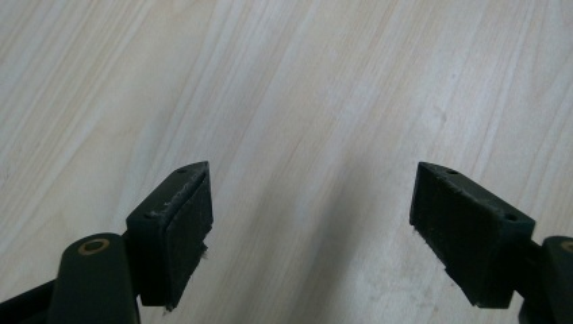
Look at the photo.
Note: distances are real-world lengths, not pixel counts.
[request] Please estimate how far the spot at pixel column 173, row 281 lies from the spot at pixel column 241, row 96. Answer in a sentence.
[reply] distance from the spot at pixel column 173, row 281 to the spot at pixel column 241, row 96 is roughly 9.5 centimeters
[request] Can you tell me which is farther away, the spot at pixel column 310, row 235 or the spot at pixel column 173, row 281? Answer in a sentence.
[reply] Of the pair the spot at pixel column 310, row 235 and the spot at pixel column 173, row 281, the one farther out is the spot at pixel column 310, row 235.
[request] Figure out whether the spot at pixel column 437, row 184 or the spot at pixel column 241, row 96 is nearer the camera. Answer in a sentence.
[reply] In the comparison between the spot at pixel column 241, row 96 and the spot at pixel column 437, row 184, the closer to the camera is the spot at pixel column 437, row 184.
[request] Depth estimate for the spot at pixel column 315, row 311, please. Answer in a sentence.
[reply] The depth of the spot at pixel column 315, row 311 is 12.9 centimeters.
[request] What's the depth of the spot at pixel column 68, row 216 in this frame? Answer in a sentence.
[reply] In this image, the depth of the spot at pixel column 68, row 216 is roughly 13.8 centimeters.
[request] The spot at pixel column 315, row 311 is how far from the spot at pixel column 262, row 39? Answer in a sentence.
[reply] distance from the spot at pixel column 262, row 39 to the spot at pixel column 315, row 311 is roughly 13.1 centimeters
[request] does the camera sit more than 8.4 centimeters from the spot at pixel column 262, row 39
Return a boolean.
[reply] true
